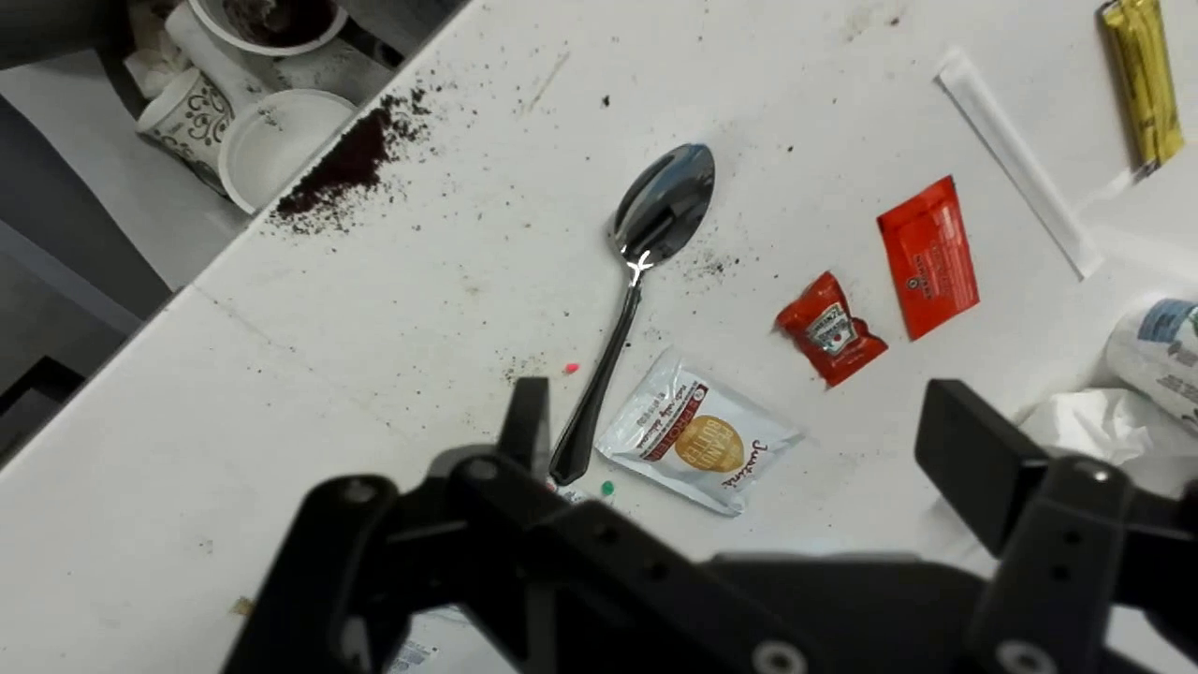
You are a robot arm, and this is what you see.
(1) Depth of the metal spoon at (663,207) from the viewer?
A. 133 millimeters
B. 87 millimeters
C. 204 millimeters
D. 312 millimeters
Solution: D
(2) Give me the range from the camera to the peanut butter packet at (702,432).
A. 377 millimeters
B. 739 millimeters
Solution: A
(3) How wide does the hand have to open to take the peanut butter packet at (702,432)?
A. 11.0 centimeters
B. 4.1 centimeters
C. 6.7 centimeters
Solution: C
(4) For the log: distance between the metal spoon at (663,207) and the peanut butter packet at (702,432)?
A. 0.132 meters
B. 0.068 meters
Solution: A
